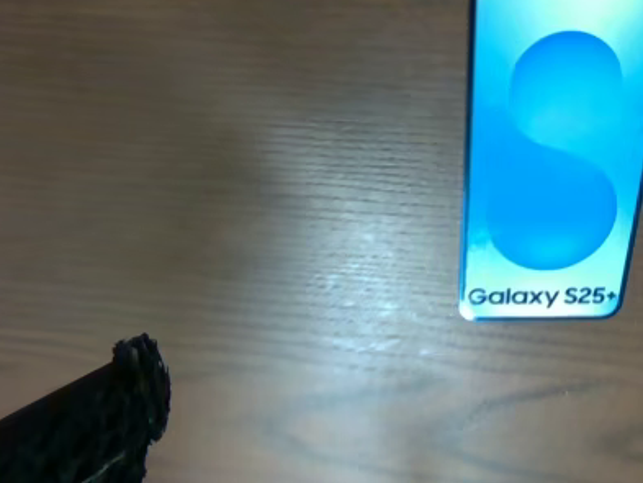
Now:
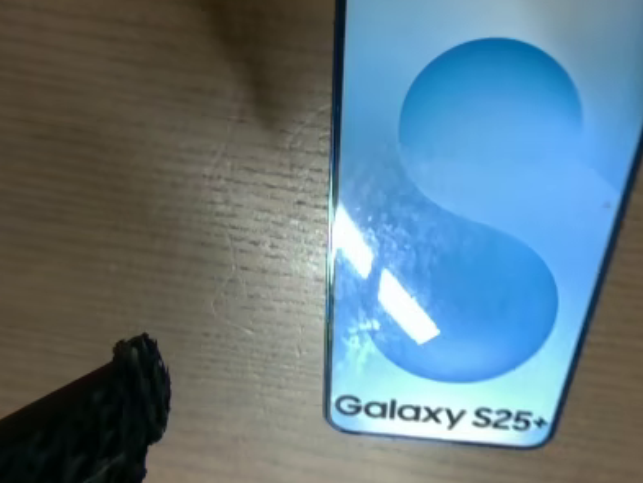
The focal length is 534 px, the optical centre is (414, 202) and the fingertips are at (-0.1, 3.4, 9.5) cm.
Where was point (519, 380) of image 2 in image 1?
[594, 263]
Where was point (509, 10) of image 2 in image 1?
[574, 14]
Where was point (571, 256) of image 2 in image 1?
[622, 171]
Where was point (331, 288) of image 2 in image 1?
[466, 209]
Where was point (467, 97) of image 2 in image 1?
[552, 68]
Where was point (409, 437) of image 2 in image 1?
[520, 318]
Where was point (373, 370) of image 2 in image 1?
[494, 267]
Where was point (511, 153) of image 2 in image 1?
[580, 103]
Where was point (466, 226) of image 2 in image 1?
[555, 155]
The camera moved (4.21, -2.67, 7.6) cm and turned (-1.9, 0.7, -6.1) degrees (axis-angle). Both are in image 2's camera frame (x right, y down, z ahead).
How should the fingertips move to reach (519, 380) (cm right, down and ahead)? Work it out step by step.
Match in image 1: (594, 263)
Lens distortion: small
Without the rotation = (594, 263) rotated by (1.9, -0.7, 6.1) degrees = (580, 263)
Disparity in y = 263 − 380 = -117 px
Pixels from centre = 263 − 202 = 61 px
Depth = (focal length × move down − pixels from centre × move ahead) / disparity = (534 × (-2.67) − 61 × 7.6) / (-117) = (-1425.78 − 463.6) / (-117) = -1889.38 / (-117) = 16.1 cm
Right of the camera = (x − centre x) × depth / focal length = (519 − 414) × 16.1 / 534 = 3.2 cm
Down from the camera = (y − centre y) × depth / focal length = (380 − 202) × 16.1 / 534 = 5.4 cm
From the fingertips = (right, down, depth) − fingertips = (3.2, 5.4, 16.1) − (-0.1, 3.4, 9.5) = (3.3, 2.0, 6.6) cm
Between the fingers? no
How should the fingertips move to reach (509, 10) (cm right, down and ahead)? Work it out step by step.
Match in image 1: (574, 14)
Lens distortion: small
Without the rotation = (574, 14) rotated by (1.9, -0.7, 6.1) degrees = (589, 13)
Disparity in x = 589 − 509 = 80 px
Pixels from centre = 589 − 414 = 175 px
Depth = (focal length × move right − pixels from centre × move ahead) / disparity = (534 × 4.21 − 175 × 7.6) / 80 = (2248.14 − 1330) / 80 = 918.14 / 80 = 11.5 cm
Right of the camera = (x − centre x) × depth / focal length = (509 − 414) × 11.5 / 534 = 2.0 cm
Down from the camera = (y − centre y) × depth / focal length = (10 − 202) × 11.5 / 534 = -4.1 cm
From the fingertips = (right, down, depth) − fingertips = (2.0, -4.1, 11.5) − (-0.1, 3.4, 9.5) = (2.1, -7.5, 2.0) cm
Between the fingers? no
